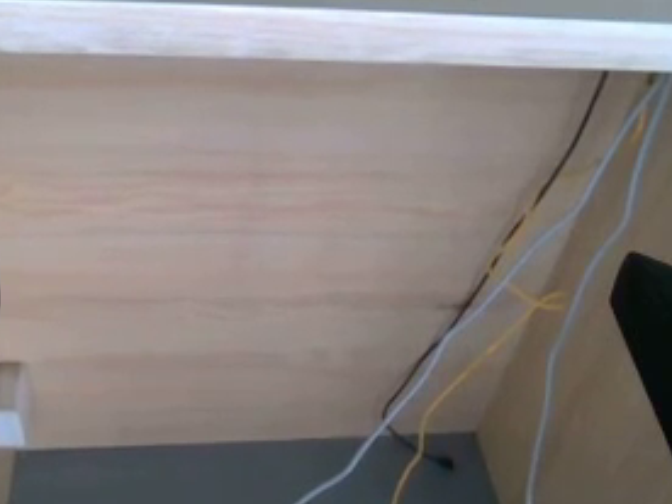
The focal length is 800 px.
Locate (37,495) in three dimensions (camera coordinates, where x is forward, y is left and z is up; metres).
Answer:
(1.121, 0.428, -0.355)

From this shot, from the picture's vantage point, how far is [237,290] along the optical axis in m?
1.026

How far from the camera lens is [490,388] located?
1.241 metres

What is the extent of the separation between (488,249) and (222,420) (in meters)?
0.462

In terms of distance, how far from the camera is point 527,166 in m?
0.980

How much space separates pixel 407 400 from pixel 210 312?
14.20 inches

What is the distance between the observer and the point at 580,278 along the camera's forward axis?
1.040 m

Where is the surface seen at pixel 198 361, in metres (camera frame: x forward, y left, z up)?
(1.098, 0.186, -0.155)

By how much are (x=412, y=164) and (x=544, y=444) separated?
445 millimetres

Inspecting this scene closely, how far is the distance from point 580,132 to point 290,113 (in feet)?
1.086

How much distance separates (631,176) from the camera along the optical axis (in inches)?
37.12

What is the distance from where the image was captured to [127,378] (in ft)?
3.589

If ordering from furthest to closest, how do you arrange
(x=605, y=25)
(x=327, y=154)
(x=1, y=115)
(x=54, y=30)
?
1. (x=327, y=154)
2. (x=1, y=115)
3. (x=605, y=25)
4. (x=54, y=30)

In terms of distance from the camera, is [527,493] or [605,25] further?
[527,493]

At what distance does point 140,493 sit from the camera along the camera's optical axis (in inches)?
45.22

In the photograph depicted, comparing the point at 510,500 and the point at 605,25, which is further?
the point at 510,500

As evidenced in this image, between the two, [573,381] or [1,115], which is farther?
[573,381]

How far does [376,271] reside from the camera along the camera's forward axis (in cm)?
105.0

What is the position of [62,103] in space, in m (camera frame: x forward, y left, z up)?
(0.805, 0.272, 0.146)

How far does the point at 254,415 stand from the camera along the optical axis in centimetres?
120.3

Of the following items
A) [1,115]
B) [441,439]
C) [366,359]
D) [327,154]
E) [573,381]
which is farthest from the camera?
[441,439]

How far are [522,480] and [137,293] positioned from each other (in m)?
0.606

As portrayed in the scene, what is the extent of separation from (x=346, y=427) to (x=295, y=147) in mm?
537
